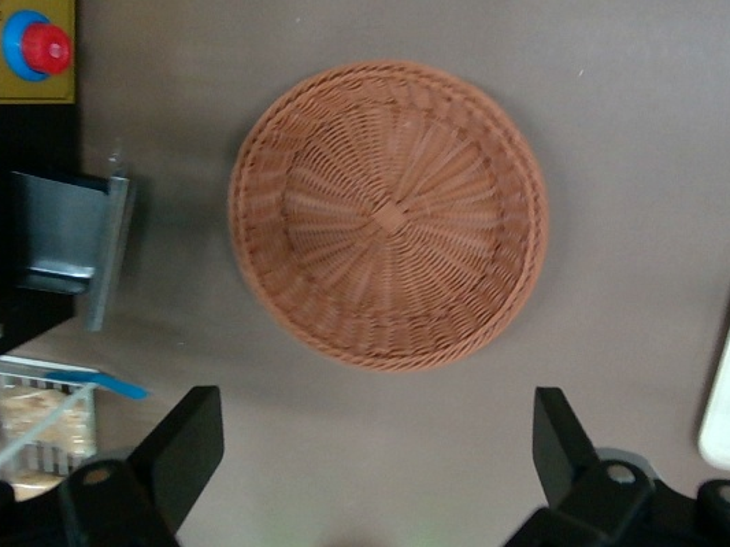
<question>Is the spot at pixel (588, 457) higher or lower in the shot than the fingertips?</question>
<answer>lower</answer>
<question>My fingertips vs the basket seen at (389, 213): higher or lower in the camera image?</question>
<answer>lower</answer>
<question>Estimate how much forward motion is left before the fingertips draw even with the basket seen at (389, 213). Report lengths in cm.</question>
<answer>36.8</answer>
